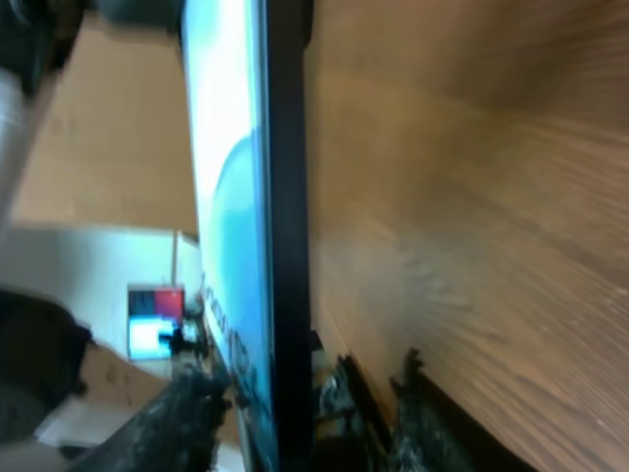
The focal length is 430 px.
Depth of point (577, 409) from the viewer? Roughly 26.8 cm from the viewpoint.
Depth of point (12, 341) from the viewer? Roughly 28.0 cm from the viewpoint.
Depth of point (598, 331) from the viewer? Roughly 25.8 cm from the viewpoint.
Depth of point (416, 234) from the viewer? Roughly 45.4 cm from the viewpoint.
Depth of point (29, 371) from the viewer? Roughly 27.5 cm from the viewpoint.
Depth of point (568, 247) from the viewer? Roughly 28.0 cm from the viewpoint.
